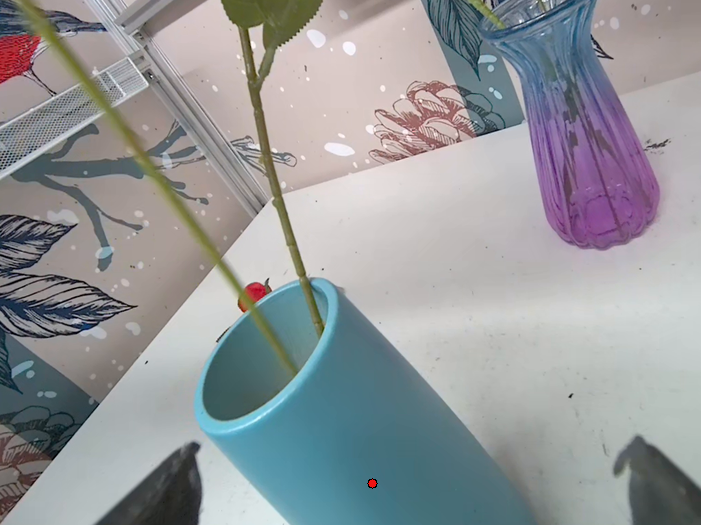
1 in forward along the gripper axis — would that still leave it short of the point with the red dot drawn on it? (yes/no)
Yes

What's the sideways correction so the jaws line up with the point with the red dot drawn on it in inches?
0.6 to the left

